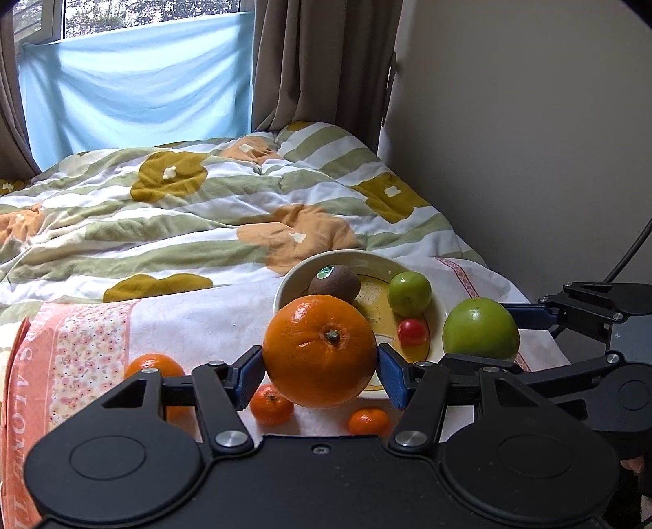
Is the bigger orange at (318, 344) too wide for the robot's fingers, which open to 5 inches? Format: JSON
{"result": false}

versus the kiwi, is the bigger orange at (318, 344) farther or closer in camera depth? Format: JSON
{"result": "closer"}

